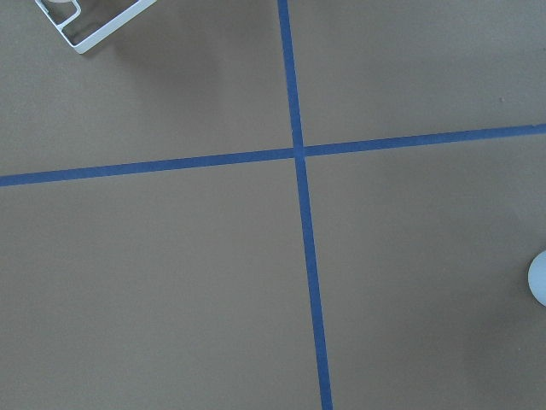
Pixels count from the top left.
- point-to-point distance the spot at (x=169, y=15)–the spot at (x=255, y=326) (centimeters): 31.6
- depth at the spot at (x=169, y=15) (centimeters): 39.6
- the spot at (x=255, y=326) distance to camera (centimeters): 37.2
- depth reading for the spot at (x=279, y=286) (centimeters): 37.5
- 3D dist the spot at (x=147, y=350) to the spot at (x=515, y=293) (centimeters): 35.2
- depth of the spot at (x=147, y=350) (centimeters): 36.9
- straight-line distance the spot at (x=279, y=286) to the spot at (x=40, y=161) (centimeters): 25.9
